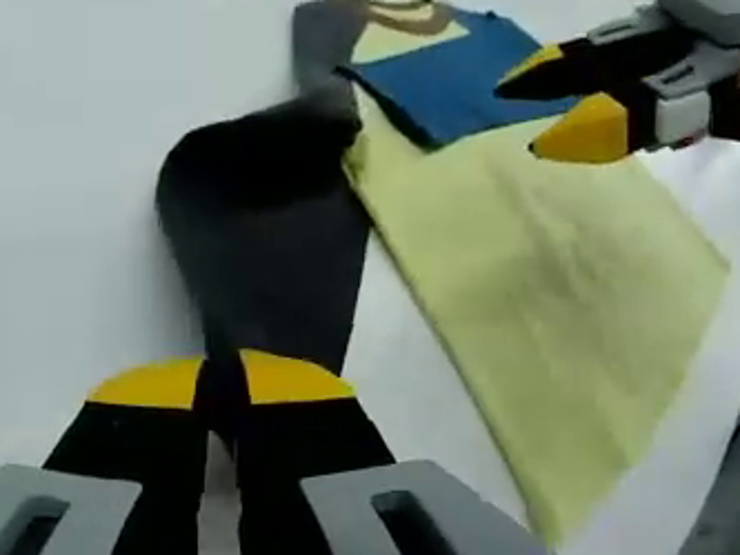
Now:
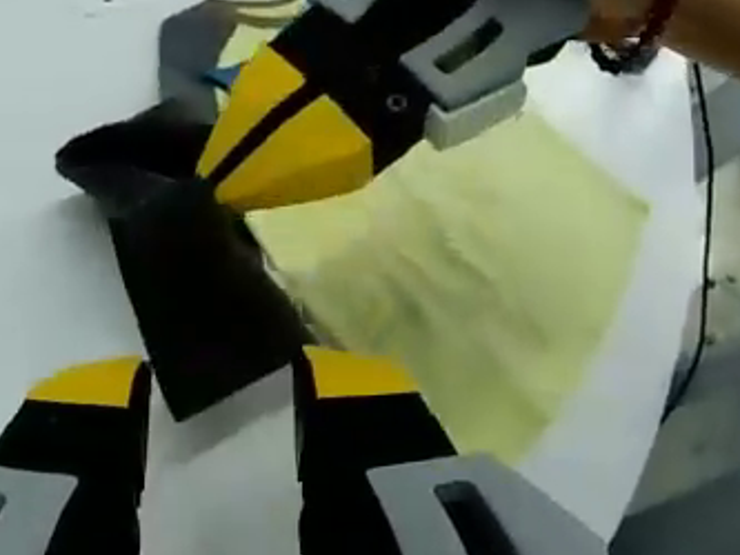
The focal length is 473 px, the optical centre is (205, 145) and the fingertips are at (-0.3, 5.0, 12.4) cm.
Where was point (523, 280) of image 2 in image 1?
[618, 316]
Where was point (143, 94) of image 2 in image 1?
[277, 79]
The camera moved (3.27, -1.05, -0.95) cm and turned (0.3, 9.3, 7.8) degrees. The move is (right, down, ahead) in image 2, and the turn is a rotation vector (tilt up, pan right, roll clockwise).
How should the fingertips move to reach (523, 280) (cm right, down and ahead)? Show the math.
Match in image 1: (618, 316)
Lens distortion: too large to triangulate
Estimated depth ≈ 24.7 cm
Right of the camera ≈ 20.6 cm
Down from the camera ≈ 8.8 cm
From the fingertips = (right, down, depth) − fingertips = (20.6, 8.8, 24.7) − (-0.3, 5.0, 12.4) = (20.9, 3.8, 12.3) cm
Between the fingers? no
